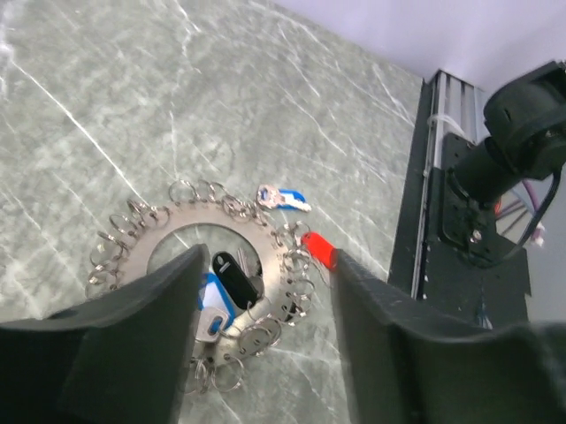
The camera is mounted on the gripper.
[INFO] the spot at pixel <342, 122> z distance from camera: 17.2 in
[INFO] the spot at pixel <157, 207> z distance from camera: 11.4 in
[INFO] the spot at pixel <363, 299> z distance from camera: 3.5 in
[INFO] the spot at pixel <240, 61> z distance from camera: 17.5 in
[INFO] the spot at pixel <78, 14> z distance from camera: 15.7 in
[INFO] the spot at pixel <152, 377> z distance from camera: 3.5 in
